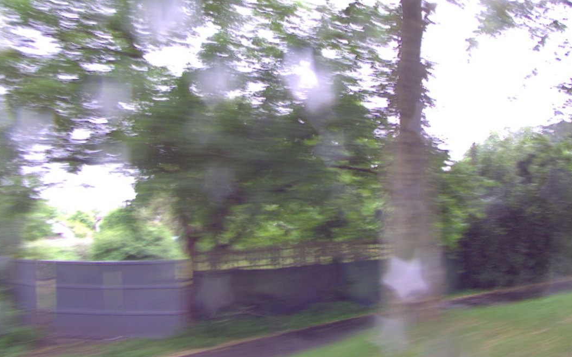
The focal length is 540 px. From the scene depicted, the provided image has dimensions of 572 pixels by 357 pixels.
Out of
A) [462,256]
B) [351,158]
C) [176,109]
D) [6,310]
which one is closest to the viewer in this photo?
[176,109]

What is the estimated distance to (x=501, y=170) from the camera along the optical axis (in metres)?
18.5

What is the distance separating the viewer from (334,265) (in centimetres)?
1485

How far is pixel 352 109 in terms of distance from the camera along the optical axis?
12.3m

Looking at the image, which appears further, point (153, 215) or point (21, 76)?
point (21, 76)

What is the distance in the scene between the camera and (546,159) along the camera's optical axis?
59.2 feet

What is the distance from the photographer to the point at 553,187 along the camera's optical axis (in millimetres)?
17794

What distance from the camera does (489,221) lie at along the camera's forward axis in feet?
61.2

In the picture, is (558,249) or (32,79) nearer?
(32,79)

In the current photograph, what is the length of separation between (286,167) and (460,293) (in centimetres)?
853

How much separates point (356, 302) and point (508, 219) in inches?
280

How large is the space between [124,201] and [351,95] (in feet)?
18.3

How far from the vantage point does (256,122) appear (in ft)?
46.3

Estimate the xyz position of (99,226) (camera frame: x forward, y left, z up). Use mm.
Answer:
(73726, 25676, -6383)

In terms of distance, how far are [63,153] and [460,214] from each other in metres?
12.3

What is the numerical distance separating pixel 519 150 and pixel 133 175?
17133mm

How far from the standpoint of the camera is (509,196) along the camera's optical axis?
58.4 feet

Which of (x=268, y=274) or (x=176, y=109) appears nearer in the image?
(x=176, y=109)

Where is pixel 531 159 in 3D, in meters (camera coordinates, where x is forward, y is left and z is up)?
(18.29, -8.39, 0.61)

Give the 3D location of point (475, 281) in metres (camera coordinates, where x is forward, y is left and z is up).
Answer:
(18.36, -6.57, -3.44)

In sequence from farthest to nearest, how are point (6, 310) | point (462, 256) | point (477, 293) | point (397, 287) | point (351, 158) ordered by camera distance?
1. point (462, 256)
2. point (477, 293)
3. point (351, 158)
4. point (6, 310)
5. point (397, 287)

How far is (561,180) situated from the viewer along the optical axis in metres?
18.0

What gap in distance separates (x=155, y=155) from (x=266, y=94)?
2.75 meters
